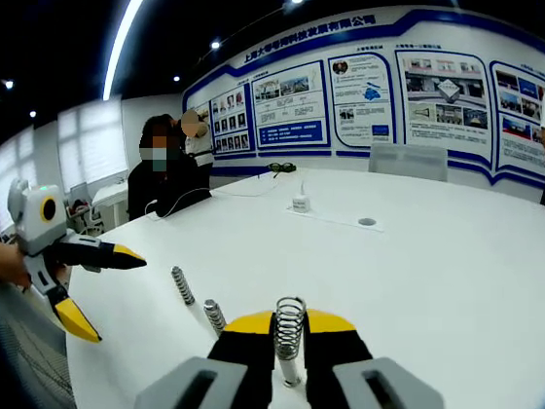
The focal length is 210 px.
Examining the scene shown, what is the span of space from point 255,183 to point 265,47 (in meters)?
2.585

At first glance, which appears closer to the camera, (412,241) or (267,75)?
(412,241)

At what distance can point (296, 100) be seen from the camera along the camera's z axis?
2.325 metres

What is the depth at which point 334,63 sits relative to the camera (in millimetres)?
1819

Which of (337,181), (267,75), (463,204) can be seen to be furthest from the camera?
(267,75)

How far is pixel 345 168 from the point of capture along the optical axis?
2219 millimetres

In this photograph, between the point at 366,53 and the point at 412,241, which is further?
the point at 366,53

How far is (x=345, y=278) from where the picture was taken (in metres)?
0.258

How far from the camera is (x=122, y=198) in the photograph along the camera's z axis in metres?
1.596

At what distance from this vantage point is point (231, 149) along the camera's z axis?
3.488 meters

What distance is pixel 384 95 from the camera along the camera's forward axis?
1.610 m

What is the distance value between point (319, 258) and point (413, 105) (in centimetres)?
198.7

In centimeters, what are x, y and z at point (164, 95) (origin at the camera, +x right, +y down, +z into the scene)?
(-263.2, -261.2, 393.2)

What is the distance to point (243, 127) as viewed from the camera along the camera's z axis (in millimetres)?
3083

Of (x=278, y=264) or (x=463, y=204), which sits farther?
(x=463, y=204)

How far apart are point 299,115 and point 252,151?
1042 mm

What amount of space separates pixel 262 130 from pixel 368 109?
1.560 metres

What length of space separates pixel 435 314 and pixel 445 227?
274mm

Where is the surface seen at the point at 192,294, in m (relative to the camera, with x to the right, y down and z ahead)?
(-0.113, 0.121, 0.247)

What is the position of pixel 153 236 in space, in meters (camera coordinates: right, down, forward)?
(-0.325, 0.081, 0.483)

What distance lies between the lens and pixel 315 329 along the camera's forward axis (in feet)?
0.254

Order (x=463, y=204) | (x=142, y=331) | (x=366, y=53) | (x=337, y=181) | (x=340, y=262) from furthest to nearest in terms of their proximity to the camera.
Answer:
(x=366, y=53) > (x=337, y=181) > (x=463, y=204) > (x=340, y=262) > (x=142, y=331)

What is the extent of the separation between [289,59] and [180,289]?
2780 millimetres
